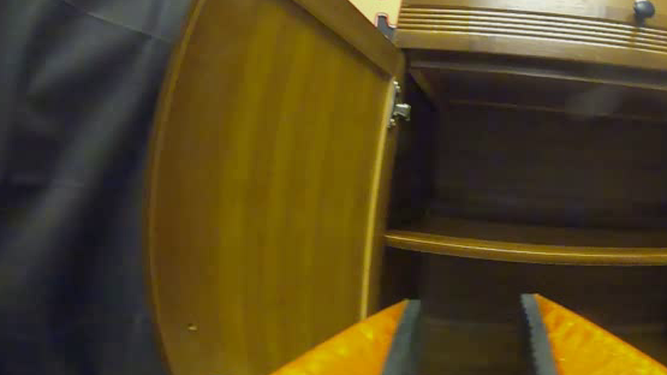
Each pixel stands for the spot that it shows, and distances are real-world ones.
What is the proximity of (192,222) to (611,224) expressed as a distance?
71.8 centimetres

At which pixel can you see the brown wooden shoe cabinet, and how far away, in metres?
(601, 39), 0.307 metres

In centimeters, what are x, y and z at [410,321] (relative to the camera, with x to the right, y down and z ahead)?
(2.4, 5.6, 13.3)

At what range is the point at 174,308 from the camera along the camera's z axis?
19.8 centimetres

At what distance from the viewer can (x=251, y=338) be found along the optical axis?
26.3 centimetres

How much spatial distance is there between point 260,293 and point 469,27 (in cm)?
36.3

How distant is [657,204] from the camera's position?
0.550 metres

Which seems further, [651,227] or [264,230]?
[651,227]

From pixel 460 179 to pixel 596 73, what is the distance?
0.396 meters

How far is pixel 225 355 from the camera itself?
23.6 centimetres

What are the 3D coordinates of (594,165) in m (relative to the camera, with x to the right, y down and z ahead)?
(0.475, -0.034, 0.590)

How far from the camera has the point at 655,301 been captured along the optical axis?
0.574m

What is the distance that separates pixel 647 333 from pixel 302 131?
83.8 cm

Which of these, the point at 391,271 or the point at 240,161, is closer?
the point at 240,161

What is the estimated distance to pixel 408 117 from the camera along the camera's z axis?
419mm

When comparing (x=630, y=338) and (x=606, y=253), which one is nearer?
(x=606, y=253)

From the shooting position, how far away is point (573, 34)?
32.0 cm

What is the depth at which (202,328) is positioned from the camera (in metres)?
0.218

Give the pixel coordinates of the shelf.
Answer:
(589,244)

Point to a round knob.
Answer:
(643, 9)
